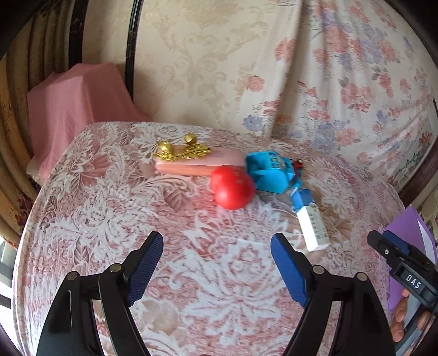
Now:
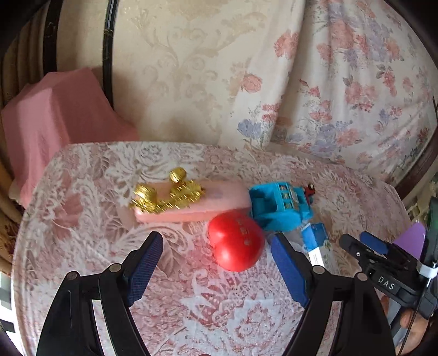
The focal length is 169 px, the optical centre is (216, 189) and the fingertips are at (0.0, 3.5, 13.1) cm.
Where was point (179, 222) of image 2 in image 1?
[189, 176]
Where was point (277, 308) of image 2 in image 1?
[267, 252]
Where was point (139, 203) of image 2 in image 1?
[159, 154]
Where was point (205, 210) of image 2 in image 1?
[210, 164]
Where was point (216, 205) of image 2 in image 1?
[219, 161]
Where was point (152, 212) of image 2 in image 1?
[169, 160]
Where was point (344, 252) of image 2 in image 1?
[333, 221]
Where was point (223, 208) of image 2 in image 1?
[224, 163]
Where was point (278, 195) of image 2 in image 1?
[267, 159]
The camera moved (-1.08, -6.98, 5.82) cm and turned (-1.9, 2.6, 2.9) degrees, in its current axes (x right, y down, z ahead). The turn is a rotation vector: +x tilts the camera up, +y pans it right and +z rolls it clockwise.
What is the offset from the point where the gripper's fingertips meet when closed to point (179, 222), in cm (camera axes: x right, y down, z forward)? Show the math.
Match in image 1: (189, 176)
Lens distortion: small
With the camera's turn undone = (189, 176) rotated by (1.9, -2.6, -2.9) degrees = (180, 172)
Disparity in y = 172 − 222 = -50 px
Pixels from centre = 172 − 189 = -17 px
Depth = (focal length × move down − pixels from centre × move ahead) ÷ disparity = (169 × (-6.98) − (-17) × 5.82) ÷ (-50) = (-1179.62 − (-98.94)) ÷ (-50) = -1080.68 ÷ (-50) = 21.6 cm
Right of the camera ≈ -4.8 cm
Down from the camera ≈ 4.4 cm
From the fingertips = (right, down, depth) − fingertips = (-4.8, 4.4, 21.6) − (0.0, 3.5, 13.1) = (-4.8, 0.9, 8.5) cm
Is that point where the fingertips would close? no
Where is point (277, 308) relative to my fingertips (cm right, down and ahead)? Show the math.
Match in image 1: (267, 252)
Lens distortion: too large to triangulate
Depth by eye ≈ 15.9 cm
Right of the camera ≈ 7.6 cm
Down from the camera ≈ 14.5 cm
From the fingertips = (right, down, depth) − fingertips = (7.6, 14.5, 15.9) − (0.0, 3.5, 13.1) = (7.6, 11.0, 2.8) cm
Is that point where the fingertips would close? no
